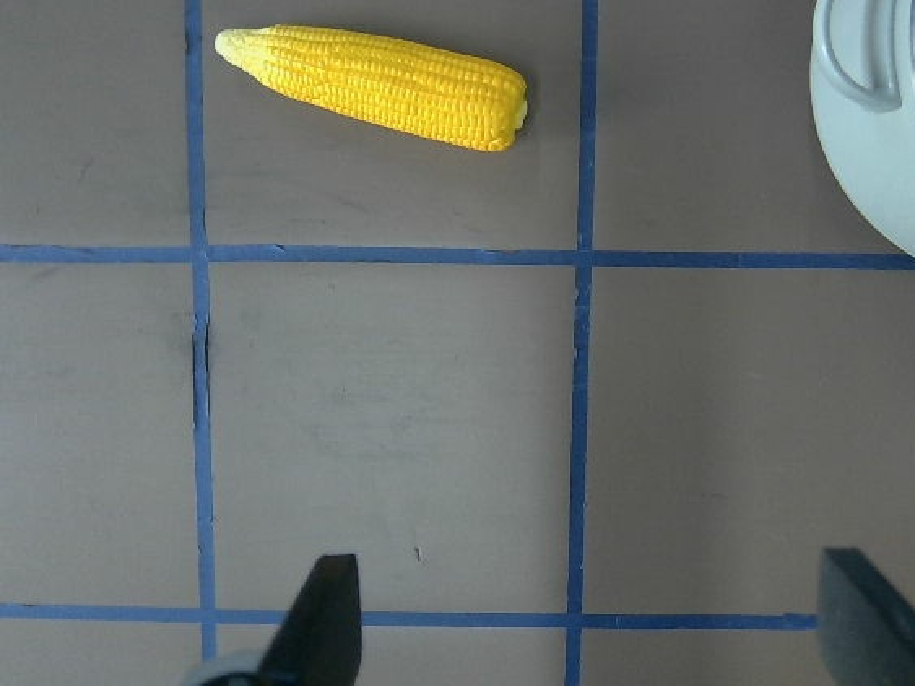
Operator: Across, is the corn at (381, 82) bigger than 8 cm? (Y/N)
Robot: N
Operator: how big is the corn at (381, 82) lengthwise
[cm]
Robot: 18.4
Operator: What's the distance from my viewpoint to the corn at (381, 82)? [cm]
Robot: 41.3
